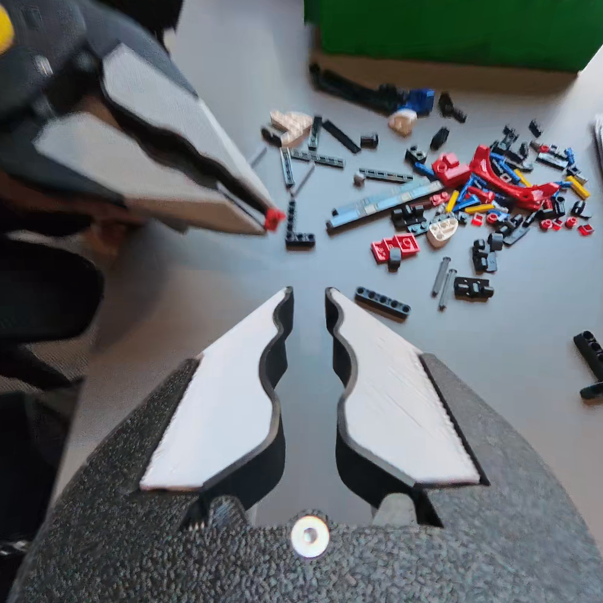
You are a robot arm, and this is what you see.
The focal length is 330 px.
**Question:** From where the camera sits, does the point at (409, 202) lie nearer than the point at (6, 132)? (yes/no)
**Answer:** no

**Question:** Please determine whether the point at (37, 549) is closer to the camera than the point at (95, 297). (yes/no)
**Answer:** yes

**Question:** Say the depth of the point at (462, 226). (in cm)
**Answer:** 25.7

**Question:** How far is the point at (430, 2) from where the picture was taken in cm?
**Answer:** 31.4

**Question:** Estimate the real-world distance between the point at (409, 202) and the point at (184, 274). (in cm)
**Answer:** 18.1

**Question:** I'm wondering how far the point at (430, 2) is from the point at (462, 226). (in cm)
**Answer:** 21.8

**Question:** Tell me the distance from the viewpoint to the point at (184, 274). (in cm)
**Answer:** 24.6

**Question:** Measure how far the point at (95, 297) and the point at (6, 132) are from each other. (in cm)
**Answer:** 13.0

